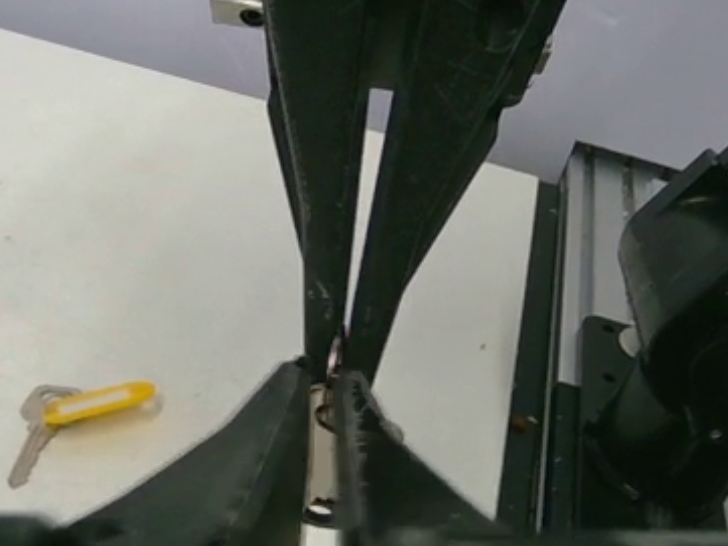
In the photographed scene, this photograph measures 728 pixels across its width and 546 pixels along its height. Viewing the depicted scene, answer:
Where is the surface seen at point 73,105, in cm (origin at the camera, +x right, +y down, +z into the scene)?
(-19.8, -11.4, 53.9)

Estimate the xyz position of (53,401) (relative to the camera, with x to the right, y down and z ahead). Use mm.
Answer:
(-135, 56, 340)

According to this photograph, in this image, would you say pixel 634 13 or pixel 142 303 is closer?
pixel 142 303

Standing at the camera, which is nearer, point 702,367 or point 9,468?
point 702,367

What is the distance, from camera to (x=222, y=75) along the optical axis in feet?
2.136

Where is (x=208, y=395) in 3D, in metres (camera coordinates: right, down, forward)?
(-0.073, 0.058, 0.370)

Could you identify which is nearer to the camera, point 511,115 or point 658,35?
point 658,35

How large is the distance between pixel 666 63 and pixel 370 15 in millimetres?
495

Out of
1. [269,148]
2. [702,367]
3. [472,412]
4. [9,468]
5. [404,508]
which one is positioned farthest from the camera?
[269,148]

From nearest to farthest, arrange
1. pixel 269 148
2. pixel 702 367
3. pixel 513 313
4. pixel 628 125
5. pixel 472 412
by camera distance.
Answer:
pixel 702 367
pixel 472 412
pixel 513 313
pixel 269 148
pixel 628 125

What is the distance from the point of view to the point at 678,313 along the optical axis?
0.286 m

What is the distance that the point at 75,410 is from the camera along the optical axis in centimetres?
33.4

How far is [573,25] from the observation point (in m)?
0.567

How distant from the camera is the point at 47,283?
0.406m

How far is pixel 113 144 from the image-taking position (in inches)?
20.13

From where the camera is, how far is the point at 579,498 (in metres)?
0.355

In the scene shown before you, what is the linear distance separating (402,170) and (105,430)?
0.252 metres

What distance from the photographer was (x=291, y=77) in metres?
0.136

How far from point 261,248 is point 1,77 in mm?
247

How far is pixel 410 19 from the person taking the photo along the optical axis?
134 mm

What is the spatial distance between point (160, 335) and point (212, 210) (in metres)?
0.111

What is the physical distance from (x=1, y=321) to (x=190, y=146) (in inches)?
7.53

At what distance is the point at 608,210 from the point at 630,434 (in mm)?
249
